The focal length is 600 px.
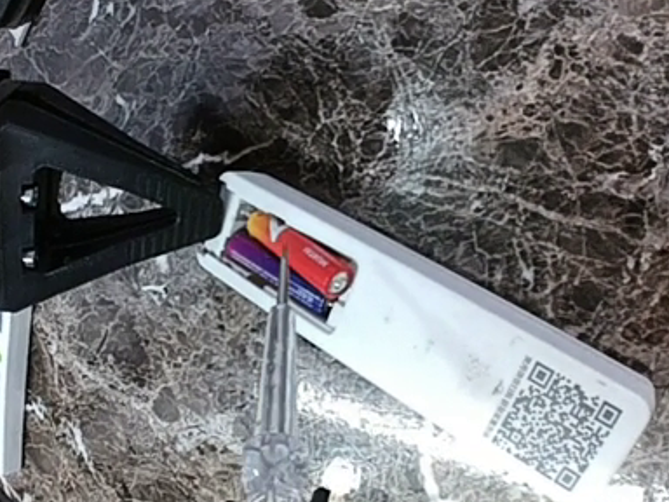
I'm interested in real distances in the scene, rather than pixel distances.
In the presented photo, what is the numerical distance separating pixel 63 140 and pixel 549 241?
0.140 m

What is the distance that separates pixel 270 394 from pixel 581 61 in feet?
0.393

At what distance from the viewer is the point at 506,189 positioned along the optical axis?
165 millimetres

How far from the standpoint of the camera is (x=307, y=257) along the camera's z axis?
17.6 cm

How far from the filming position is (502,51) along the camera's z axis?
0.162 meters

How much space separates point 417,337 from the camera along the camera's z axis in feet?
0.520

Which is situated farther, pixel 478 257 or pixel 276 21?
pixel 276 21

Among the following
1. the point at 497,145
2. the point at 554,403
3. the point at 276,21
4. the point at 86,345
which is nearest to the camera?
the point at 554,403

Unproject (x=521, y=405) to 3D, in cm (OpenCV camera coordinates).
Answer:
(4.8, 3.9, 14.3)

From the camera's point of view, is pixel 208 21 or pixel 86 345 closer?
pixel 208 21

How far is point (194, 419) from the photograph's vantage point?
234 millimetres

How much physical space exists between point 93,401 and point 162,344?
66 millimetres

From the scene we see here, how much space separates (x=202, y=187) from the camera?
188 millimetres

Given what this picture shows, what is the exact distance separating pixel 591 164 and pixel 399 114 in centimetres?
6.1

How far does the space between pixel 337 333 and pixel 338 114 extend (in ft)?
0.236

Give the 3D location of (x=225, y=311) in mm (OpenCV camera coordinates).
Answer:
(-41, 23, 222)

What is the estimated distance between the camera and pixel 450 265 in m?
0.176

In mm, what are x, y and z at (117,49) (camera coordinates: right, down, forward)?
(-98, -93, 250)

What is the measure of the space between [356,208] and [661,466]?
122 mm

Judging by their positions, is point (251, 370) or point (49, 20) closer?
point (251, 370)

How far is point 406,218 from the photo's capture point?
182 mm

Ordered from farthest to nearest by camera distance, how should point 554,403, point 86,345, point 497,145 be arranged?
point 86,345, point 497,145, point 554,403

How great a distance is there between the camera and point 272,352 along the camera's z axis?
0.123m
